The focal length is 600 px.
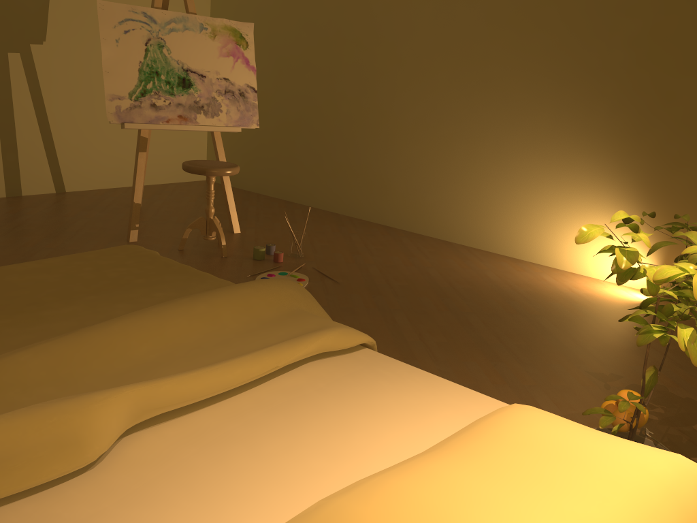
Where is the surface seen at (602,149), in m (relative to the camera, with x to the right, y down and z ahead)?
(1.64, -0.72, 3.90)

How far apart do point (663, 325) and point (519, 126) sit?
5.46ft

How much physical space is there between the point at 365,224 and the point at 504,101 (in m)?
1.47

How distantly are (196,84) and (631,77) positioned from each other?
2.77 metres

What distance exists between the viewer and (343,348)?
1636mm

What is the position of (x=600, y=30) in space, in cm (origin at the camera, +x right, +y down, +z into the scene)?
(158, -145, 379)

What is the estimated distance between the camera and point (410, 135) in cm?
473

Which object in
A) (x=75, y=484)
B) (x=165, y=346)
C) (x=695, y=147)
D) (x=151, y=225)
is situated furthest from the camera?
(x=151, y=225)

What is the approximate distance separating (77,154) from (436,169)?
302 cm

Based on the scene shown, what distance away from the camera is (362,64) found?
4890 mm

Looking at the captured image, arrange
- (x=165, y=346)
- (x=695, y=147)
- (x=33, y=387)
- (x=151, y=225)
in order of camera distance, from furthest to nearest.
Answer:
(x=151, y=225) → (x=695, y=147) → (x=165, y=346) → (x=33, y=387)

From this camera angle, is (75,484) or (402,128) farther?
(402,128)

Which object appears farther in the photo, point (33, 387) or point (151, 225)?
point (151, 225)

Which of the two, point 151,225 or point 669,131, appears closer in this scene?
point 669,131

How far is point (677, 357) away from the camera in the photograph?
9.44 ft

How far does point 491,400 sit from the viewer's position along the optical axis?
1494 millimetres

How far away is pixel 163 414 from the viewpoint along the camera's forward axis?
130cm

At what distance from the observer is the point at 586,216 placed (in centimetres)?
403

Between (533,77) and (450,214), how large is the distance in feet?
3.73

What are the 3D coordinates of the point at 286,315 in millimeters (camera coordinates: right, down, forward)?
(-184, 162, 1802)

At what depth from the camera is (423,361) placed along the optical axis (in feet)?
8.43

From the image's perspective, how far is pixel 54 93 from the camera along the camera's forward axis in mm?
4844

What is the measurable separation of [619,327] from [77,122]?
4.41m
